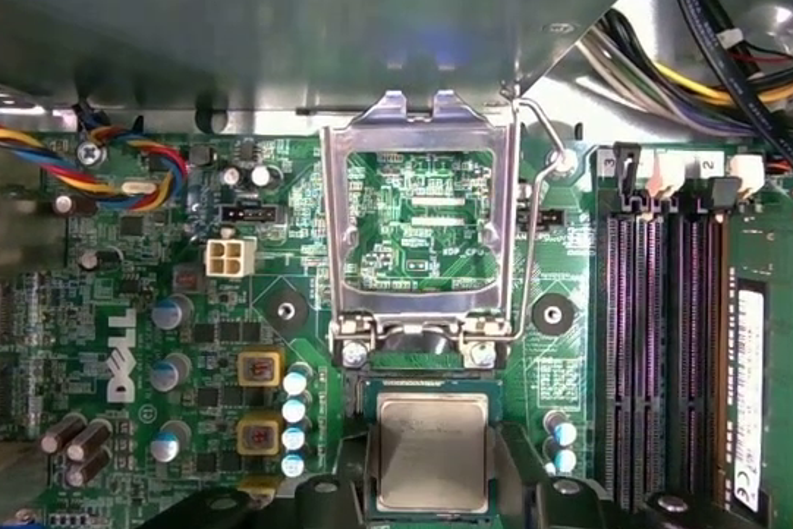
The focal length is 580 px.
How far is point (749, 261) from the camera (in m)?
0.146
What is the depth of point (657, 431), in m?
0.160
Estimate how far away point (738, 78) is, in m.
0.152
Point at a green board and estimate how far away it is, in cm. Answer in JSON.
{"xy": [154, 343], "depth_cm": 16.3}
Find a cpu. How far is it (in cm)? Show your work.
Pixel: (431, 449)
Edge pixels: (432, 396), (432, 512)
Size in pixels = 512 - 396 = 116 px
Real size ≈ 3.2 cm
Depth = focal length * real size / size in pixels = 580 * 3.2 / 116 = 16.0 cm
